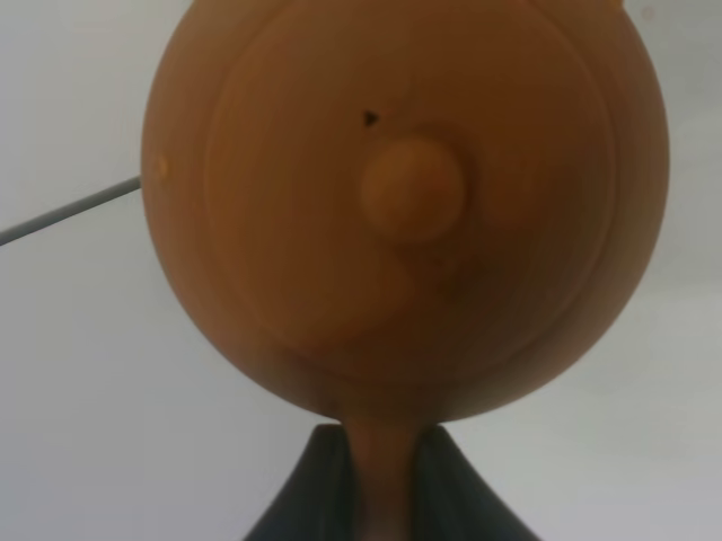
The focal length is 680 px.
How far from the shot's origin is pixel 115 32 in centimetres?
24.5

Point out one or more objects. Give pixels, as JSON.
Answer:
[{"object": "brown teapot", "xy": [396, 215]}]

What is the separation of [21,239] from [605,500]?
257mm

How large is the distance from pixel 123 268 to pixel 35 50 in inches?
3.52

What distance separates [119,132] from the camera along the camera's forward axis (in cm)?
26.1

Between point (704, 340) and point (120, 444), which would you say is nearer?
point (704, 340)

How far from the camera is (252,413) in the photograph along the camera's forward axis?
307mm

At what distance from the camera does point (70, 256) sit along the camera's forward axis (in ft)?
0.946

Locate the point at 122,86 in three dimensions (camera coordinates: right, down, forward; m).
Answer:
(-0.087, -0.067, 0.253)

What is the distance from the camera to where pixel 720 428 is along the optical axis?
244 mm

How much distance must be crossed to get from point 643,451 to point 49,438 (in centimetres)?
26.5

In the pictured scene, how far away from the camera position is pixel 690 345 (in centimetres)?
23.2

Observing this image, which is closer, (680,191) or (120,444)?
(680,191)

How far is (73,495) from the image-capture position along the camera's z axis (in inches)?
13.50

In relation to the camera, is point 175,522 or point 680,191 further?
point 175,522

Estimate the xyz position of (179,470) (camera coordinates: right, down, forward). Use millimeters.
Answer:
(-84, 95, 324)

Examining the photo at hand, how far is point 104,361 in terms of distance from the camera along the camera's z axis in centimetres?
30.7

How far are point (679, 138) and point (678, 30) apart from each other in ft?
0.105
